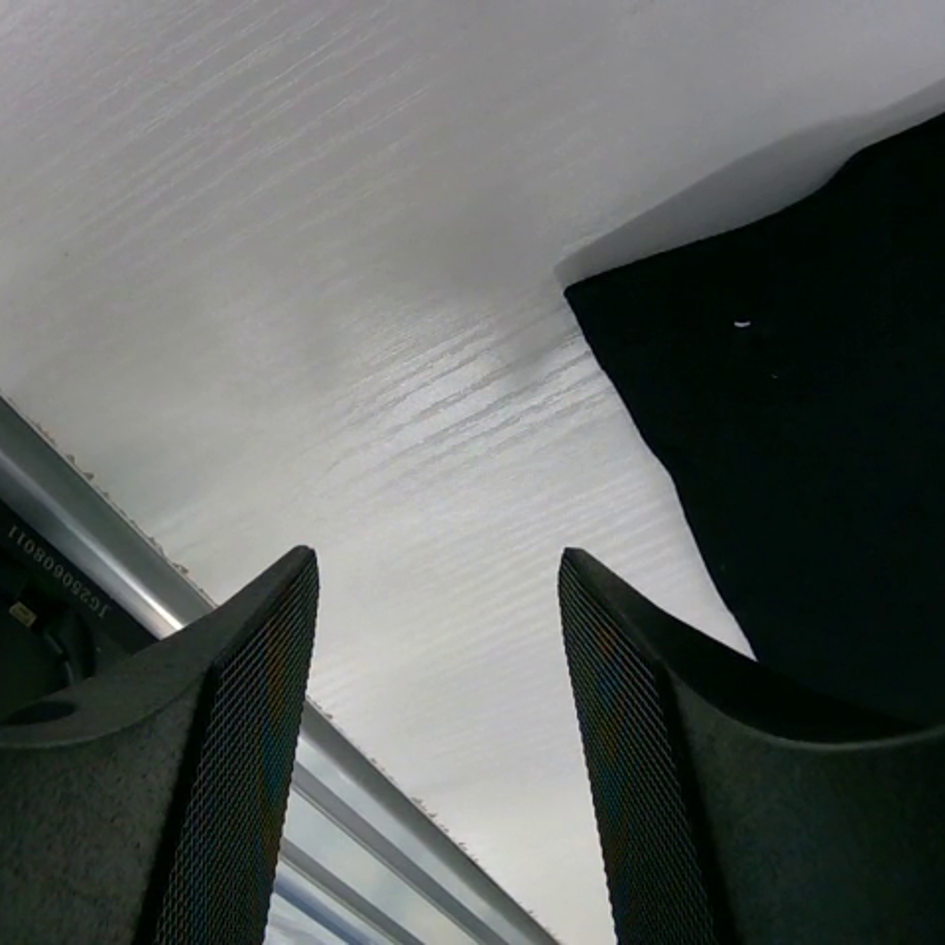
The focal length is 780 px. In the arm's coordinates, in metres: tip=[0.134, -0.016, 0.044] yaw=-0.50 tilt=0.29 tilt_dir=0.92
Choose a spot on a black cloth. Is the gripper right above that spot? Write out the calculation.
Black cloth: pixel (847, 373)
Where the gripper would land: (429, 465)
Gap right in the picture: about 0.090 m
Gap up in the picture: about 0.025 m
Picture right, in the arm's axes = (cos(yaw), sin(yaw)) = (cos(-0.50), sin(-0.50)) = (0.878, -0.479)
Picture up, in the arm's axes = (-sin(yaw), cos(yaw)) = (0.479, 0.878)
Move = gap right * picture right + gap up * picture up = 0.090 * (0.878, -0.479) + 0.025 * (0.479, 0.878) = (0.091, -0.021) m
Target = tip + move = (0.134, -0.016) + (0.091, -0.021) = (0.225, -0.037) m
Distance to move = sqrt(0.091^2 + (-0.021)^2) = 0.093 m
Lined up (within 0.02 m)? 0.093 >= 0.02, so no
